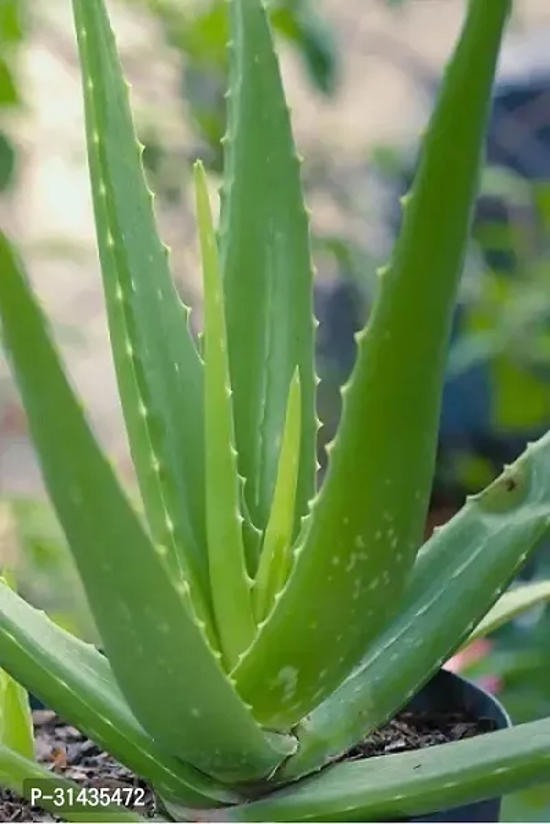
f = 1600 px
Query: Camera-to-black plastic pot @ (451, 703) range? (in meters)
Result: ~0.668 metres
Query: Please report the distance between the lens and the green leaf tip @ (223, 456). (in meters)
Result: ~0.562 metres
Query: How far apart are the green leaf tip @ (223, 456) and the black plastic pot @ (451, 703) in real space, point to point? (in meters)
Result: ~0.176 metres
